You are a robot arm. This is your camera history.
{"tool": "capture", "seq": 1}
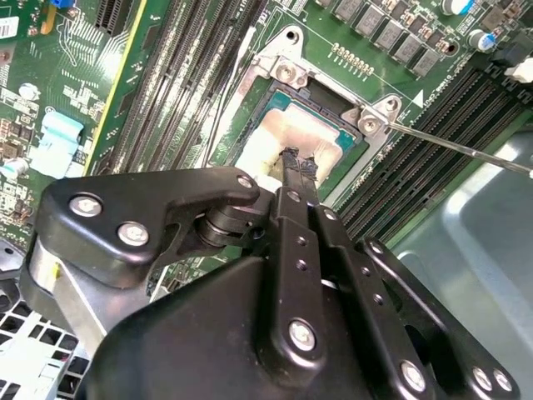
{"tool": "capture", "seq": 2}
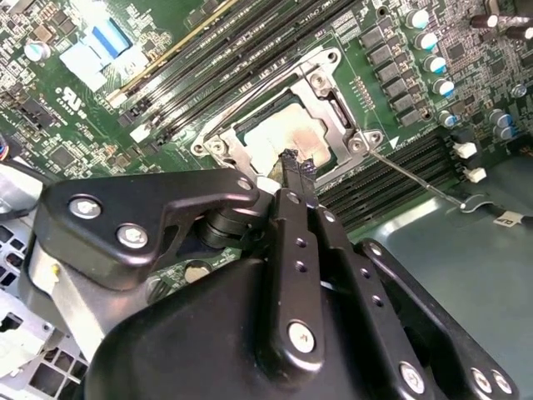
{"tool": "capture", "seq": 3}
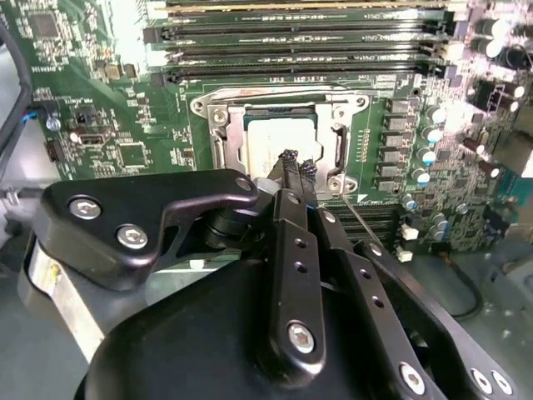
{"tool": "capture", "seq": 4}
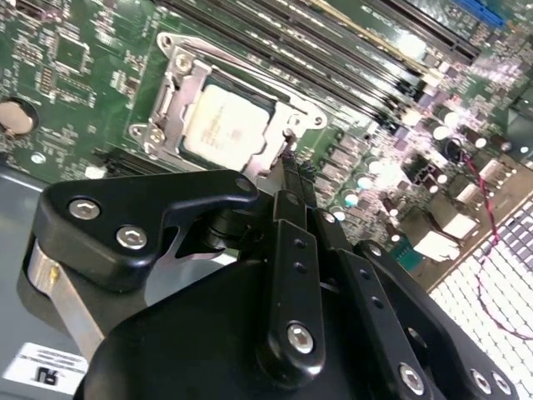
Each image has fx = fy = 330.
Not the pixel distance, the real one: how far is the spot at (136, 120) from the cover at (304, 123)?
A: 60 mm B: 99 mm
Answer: B
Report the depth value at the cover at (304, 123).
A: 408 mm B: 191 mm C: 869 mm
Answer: B
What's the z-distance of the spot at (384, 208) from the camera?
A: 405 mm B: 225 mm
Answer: B
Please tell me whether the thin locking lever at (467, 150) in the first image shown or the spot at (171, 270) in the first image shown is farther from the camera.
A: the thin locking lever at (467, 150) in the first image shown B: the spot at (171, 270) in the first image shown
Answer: B
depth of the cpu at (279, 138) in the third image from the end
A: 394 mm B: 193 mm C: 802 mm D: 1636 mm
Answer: B
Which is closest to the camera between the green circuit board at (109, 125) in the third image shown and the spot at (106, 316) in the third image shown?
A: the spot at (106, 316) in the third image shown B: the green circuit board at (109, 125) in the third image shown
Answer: A
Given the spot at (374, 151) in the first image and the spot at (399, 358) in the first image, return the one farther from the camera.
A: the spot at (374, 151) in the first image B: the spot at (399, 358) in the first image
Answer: A
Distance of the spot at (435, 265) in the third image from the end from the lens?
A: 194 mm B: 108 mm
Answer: A
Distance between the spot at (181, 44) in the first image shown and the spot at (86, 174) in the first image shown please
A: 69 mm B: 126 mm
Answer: A
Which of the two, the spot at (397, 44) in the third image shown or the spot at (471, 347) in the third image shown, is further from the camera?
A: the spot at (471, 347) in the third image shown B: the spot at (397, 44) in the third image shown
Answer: B
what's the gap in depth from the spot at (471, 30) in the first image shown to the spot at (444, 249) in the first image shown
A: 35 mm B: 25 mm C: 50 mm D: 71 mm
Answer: A
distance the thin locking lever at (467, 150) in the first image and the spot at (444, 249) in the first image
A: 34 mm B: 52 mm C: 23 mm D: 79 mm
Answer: D
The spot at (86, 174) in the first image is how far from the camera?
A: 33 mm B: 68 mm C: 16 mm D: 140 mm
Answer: D
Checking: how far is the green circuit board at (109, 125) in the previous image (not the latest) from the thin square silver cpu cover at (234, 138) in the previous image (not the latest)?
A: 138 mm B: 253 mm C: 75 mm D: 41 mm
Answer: C
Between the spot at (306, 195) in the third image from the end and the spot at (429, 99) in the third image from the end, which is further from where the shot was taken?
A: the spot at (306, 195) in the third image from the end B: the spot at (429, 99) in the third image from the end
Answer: B
